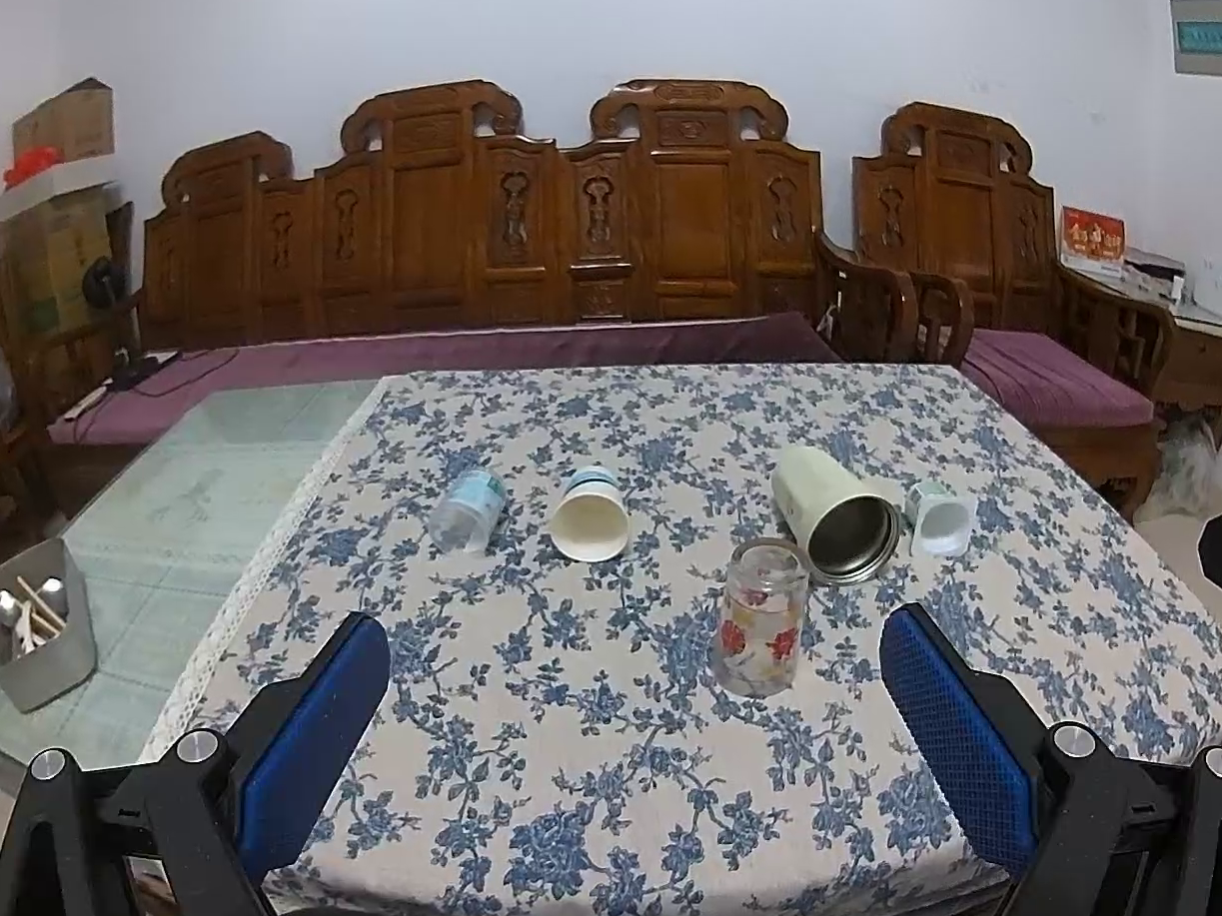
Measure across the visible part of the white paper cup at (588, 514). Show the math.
Real size ≈ 7.2 cm
Edges: (547, 525), (625, 506)
Apparent size = √((625 - 547)² + (525 - 506)²) = 80 px
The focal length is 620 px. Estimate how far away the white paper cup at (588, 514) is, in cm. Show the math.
Depth = focal length · real size / apparent size = 620 · 7.2 / 80 = 55.8 cm
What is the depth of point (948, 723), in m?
0.083
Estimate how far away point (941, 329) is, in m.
1.175
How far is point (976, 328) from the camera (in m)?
1.586
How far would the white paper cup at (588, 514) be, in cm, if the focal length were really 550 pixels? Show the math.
Depth = focal length · real size / apparent size = 550 · 7.2 / 80 = 49.5 cm
